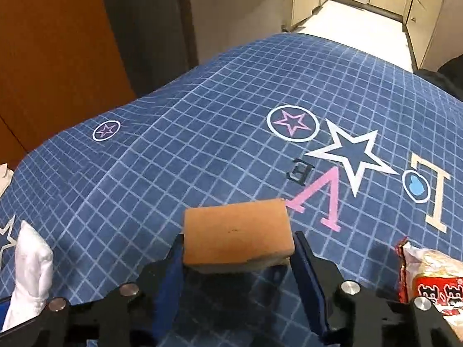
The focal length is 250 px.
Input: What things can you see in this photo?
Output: I can see a block held between two black gripper fingers, a patterned cloth, part of a shiny packet and a bunched-up white item at the left edge.
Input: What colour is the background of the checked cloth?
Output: The cloth's background is blue.
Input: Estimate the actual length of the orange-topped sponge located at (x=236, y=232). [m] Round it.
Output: 0.04
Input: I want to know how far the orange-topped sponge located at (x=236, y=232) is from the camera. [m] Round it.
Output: 0.10
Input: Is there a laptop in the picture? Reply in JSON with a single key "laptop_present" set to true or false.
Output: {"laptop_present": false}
